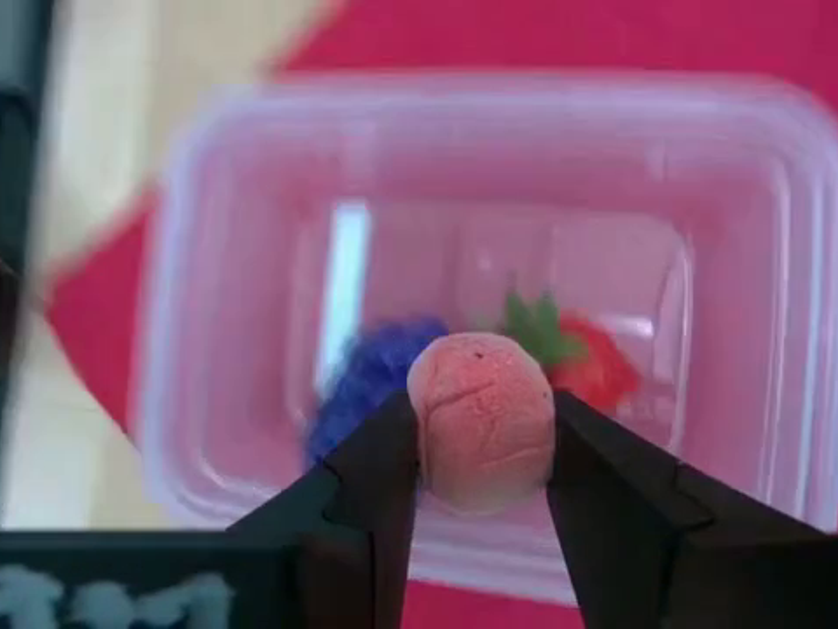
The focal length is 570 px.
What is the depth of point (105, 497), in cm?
21.4
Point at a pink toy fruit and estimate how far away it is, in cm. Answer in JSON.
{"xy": [480, 420], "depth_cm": 9.0}
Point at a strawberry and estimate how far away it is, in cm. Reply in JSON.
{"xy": [582, 357], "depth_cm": 15.4}
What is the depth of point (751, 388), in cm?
14.1
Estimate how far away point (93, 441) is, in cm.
21.7
